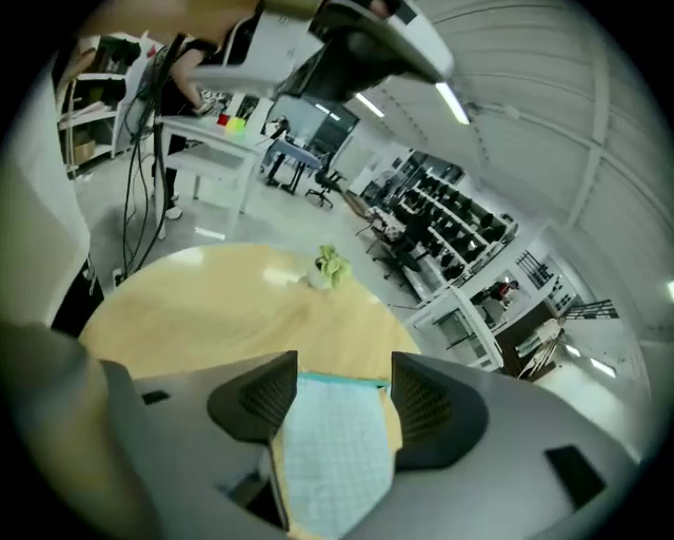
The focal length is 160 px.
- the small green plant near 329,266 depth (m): 0.26
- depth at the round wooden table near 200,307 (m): 0.16
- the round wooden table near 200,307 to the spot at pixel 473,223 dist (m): 3.16
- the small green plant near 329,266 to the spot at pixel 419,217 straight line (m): 2.69
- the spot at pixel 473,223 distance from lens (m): 2.08
